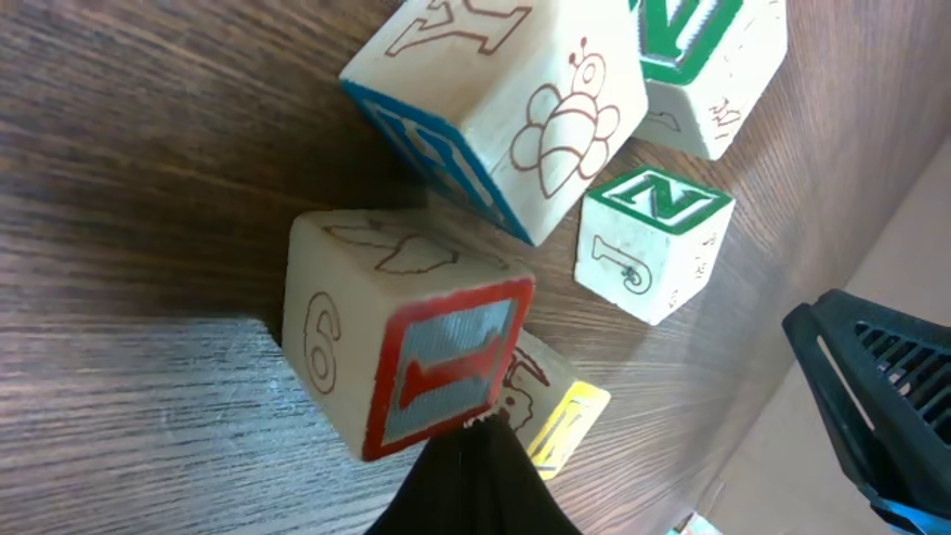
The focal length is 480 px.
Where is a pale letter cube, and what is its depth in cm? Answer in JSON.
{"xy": [407, 299], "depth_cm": 6.4}
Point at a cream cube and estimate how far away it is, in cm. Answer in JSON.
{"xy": [656, 217], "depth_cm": 12.3}
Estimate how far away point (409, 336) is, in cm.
6.6
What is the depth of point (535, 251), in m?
0.131
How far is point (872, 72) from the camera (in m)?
0.269
